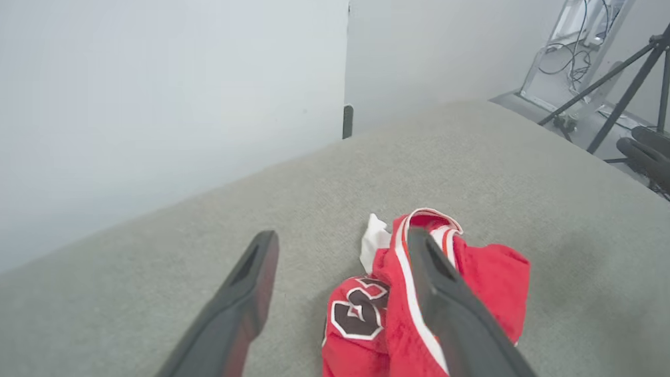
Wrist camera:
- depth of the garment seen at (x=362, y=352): 239 mm
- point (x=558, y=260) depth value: 348 mm
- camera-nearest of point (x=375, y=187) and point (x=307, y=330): point (x=307, y=330)
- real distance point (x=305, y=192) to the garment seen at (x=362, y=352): 208 mm
